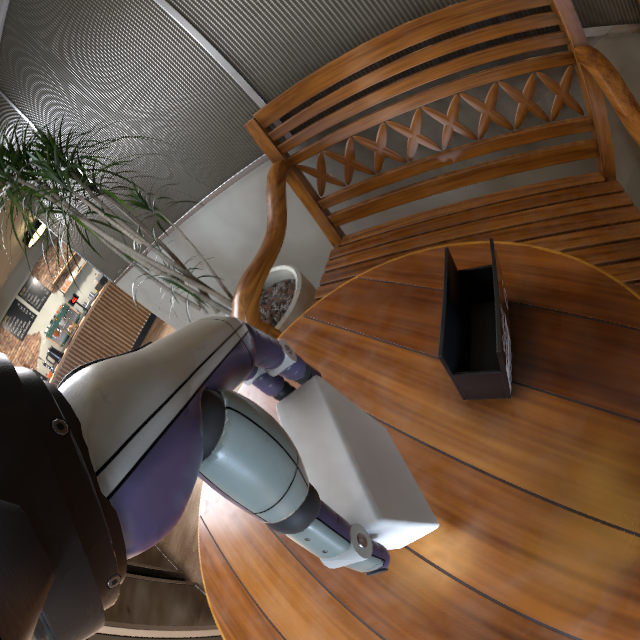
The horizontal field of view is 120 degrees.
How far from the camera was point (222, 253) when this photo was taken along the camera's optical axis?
173.4 cm

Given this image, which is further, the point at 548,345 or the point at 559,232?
the point at 559,232

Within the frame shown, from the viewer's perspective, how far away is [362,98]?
0.753 m

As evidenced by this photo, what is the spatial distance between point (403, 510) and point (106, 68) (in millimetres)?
1677

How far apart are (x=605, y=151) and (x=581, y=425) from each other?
92.8 cm

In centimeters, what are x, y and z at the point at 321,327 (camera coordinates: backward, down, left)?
(-49.4, 1.2, -0.2)

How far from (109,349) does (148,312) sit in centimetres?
80.4

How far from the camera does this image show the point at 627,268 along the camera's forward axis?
44.2cm

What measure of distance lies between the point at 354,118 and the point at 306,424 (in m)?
1.044

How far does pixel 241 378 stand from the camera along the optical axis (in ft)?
0.358

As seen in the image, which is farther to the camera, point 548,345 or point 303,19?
point 303,19

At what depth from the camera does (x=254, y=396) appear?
494 millimetres

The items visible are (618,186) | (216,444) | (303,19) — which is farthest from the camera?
(303,19)

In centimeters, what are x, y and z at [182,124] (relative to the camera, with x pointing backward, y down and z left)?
(-103.1, -83.4, 58.7)

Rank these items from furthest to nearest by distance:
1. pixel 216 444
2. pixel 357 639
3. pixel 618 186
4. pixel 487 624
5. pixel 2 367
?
pixel 618 186
pixel 357 639
pixel 487 624
pixel 216 444
pixel 2 367

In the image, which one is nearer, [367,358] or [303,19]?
[367,358]

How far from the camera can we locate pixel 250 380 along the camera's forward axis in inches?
6.98

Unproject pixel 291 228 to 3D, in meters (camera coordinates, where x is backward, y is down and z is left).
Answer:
(-1.426, -0.440, 0.137)

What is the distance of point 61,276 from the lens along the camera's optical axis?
183.03 inches

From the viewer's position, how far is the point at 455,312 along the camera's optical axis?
27.6 centimetres

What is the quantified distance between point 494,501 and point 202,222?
170.1 cm

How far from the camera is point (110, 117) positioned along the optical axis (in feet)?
3.319

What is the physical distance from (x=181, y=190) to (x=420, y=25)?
1.310 metres
